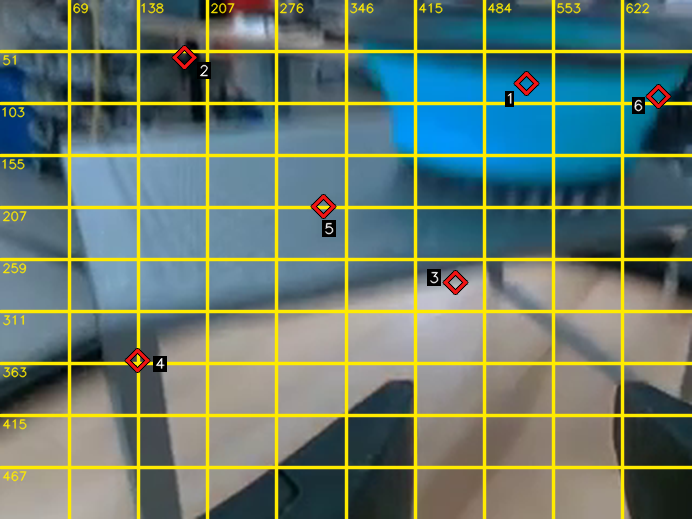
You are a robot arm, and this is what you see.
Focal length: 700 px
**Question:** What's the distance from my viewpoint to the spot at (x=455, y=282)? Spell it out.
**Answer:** six hundred three millimetres

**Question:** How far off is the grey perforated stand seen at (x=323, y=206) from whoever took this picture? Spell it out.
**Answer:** three hundred forty-two millimetres

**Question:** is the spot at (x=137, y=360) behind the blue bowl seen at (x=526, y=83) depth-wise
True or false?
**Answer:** false

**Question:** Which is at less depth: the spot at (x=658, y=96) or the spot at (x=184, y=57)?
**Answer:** the spot at (x=658, y=96)

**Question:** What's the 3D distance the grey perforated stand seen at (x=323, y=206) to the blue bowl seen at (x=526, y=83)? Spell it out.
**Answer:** one hundred eleven millimetres

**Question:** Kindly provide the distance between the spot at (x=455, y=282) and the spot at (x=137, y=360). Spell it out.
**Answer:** three hundred eighty-three millimetres

